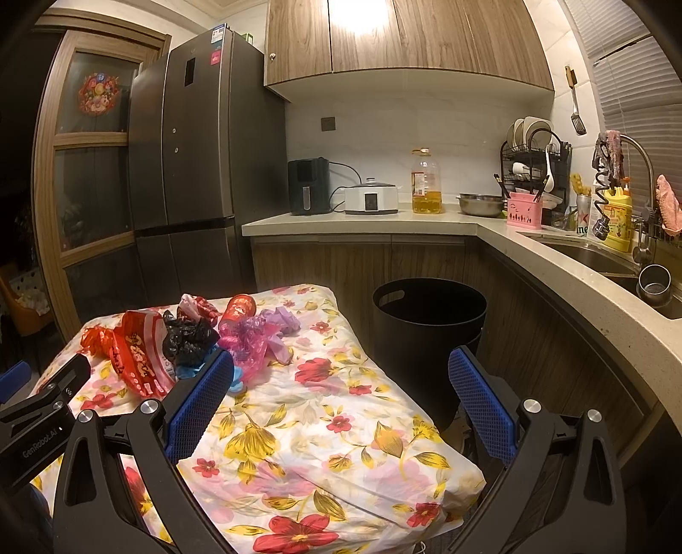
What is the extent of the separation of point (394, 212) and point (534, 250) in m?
0.86

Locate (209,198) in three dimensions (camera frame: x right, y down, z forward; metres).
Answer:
(-0.543, -0.335, 0.975)

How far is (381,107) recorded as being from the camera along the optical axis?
1.33 metres

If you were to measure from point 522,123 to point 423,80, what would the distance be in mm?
564

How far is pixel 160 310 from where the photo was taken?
2.047 feet

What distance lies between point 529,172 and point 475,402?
4.428ft

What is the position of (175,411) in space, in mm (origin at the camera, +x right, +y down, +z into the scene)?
(-54, 44, 66)

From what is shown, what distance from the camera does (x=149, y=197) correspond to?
3.436 feet

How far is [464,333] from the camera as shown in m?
0.39

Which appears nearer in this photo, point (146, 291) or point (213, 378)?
point (213, 378)

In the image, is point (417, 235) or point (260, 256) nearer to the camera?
point (417, 235)

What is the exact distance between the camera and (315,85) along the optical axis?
1162 millimetres

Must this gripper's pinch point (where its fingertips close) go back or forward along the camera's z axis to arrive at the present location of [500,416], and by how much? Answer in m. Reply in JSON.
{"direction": "back", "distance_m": 0.064}

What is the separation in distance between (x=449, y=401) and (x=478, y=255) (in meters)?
0.70

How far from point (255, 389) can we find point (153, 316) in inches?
8.16

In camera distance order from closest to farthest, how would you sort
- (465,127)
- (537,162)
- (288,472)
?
(288,472) < (537,162) < (465,127)

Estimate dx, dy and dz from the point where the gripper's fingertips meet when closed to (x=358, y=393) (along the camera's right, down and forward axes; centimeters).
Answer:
(2.6, 13.1, 22.6)

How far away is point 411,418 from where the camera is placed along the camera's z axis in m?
0.31

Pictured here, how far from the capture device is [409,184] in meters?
1.45

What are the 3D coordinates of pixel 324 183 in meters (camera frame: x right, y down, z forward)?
(-0.083, -0.518, 1.370)

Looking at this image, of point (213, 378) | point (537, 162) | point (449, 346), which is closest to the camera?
point (213, 378)

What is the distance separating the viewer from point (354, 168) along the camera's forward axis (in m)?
1.49

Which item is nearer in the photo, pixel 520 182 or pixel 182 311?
pixel 182 311

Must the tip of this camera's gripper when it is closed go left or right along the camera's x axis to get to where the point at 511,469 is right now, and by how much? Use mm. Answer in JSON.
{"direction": "right", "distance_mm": 43}

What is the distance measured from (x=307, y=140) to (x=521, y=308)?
4.854 feet

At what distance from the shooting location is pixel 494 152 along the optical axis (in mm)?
1267

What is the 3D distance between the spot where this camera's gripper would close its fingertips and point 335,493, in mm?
212
